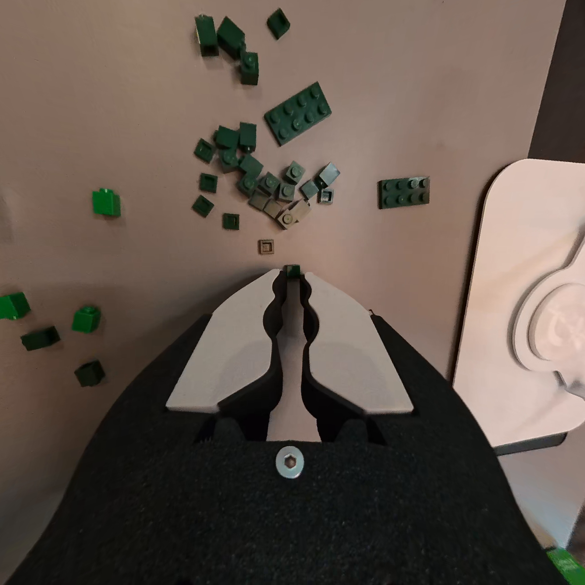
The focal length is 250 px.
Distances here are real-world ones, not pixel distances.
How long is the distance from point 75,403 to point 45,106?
0.479ft

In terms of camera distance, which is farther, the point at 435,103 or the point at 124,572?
the point at 435,103

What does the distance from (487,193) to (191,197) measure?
0.594 ft

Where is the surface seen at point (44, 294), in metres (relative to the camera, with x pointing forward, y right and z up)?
(0.122, -0.123, -0.001)

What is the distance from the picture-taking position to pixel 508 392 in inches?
7.95

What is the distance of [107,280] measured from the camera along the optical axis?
0.414 ft

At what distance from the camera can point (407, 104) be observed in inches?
5.44

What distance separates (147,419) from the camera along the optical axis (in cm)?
6.0

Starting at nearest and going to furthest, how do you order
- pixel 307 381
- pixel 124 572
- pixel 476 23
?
1. pixel 124 572
2. pixel 307 381
3. pixel 476 23

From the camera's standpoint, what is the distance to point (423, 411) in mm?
63

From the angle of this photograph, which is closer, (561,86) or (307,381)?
(307,381)

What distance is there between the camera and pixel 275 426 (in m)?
0.17

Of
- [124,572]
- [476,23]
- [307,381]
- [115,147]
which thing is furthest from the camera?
[476,23]

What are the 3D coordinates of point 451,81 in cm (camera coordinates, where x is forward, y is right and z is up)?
(14.0, 9.1, 12.0)

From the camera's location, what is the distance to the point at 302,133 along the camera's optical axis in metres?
0.13

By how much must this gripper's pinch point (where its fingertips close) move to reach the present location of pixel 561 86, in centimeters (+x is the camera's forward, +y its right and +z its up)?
(1.2, 17.0, 12.0)

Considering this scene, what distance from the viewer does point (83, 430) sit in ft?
0.46

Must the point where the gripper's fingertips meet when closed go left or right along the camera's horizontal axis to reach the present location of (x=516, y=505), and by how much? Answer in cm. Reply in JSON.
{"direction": "right", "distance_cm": 4.3}

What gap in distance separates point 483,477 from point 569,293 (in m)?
0.21

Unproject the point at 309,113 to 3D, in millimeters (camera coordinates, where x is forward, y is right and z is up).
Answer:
(124, 8, 90)

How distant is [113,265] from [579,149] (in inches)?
11.95

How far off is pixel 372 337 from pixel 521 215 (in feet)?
0.54

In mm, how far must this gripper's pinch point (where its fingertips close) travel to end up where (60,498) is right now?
192

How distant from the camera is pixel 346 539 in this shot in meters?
0.04

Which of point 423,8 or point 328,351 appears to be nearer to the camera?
point 328,351

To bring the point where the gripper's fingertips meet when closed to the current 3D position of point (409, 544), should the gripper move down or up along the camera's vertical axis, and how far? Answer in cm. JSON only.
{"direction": "down", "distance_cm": 5.0}

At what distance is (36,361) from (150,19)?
0.17 m
